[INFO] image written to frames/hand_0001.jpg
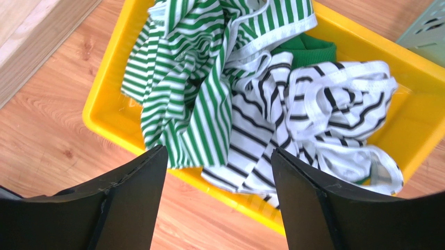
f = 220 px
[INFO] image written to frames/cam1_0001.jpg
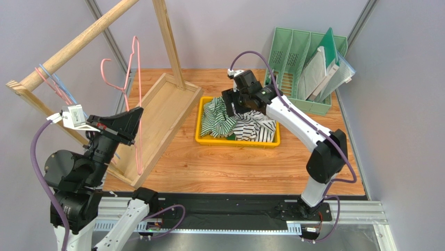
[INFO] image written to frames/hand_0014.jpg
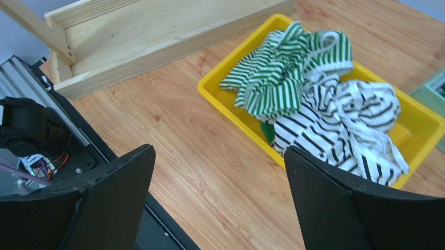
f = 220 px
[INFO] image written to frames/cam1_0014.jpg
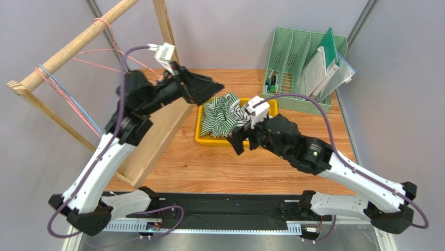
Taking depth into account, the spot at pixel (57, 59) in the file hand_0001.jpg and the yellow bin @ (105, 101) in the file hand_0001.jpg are 13 cm apart.
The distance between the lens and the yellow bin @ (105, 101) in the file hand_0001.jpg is 29 cm.
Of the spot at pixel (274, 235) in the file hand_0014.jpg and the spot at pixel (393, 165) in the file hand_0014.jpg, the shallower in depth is the spot at pixel (393, 165) in the file hand_0014.jpg.
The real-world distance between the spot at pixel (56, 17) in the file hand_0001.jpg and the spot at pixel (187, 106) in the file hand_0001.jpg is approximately 23 cm.
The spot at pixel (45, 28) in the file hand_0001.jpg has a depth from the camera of 29 cm.
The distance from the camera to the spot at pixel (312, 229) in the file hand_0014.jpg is 10 cm.
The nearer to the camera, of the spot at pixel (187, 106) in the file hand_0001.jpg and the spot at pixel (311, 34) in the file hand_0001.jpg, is the spot at pixel (187, 106) in the file hand_0001.jpg.
